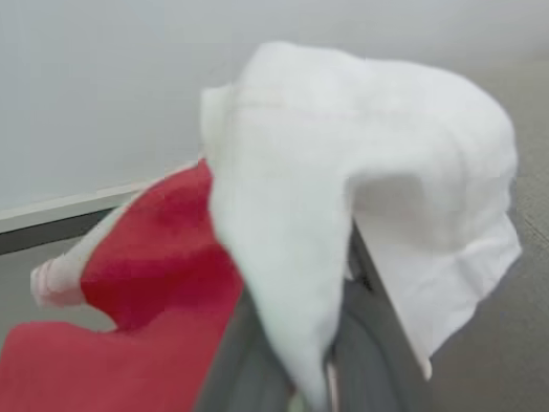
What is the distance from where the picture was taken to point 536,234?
1.287 feet

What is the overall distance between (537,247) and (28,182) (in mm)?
549

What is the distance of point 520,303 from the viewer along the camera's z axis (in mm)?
388

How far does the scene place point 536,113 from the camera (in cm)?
48.0

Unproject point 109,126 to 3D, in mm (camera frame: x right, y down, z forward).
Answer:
(-198, -97, 622)

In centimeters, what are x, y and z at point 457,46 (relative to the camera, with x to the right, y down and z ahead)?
(32.7, -28.4, 87.8)

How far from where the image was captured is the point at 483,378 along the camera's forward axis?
422mm

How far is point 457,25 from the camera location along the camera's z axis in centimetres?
84.0

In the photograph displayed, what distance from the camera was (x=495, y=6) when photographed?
0.856 m

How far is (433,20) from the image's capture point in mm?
798

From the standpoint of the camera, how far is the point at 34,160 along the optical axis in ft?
1.969

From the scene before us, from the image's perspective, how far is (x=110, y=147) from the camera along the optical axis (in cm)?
64.4

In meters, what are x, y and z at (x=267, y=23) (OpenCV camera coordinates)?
(-0.008, -0.233, 0.639)
